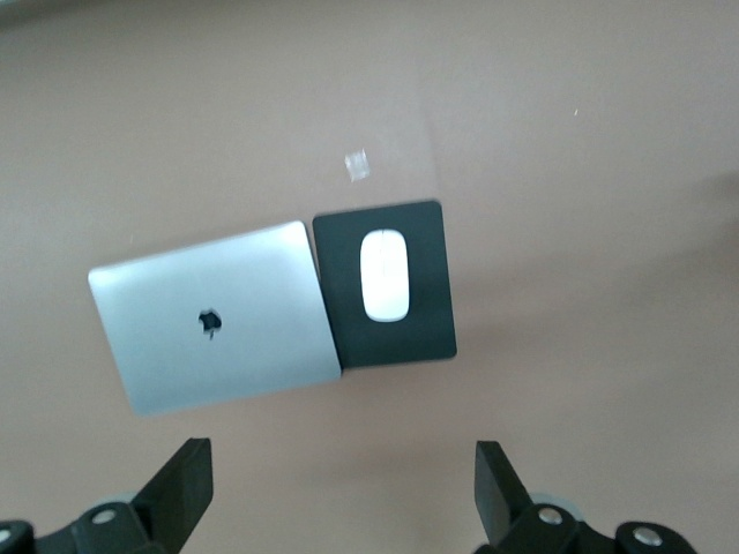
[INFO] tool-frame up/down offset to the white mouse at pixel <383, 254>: up: 6.2 centimetres
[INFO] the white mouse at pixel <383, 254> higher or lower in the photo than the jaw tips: higher
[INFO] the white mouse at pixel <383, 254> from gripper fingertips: 40.9 centimetres
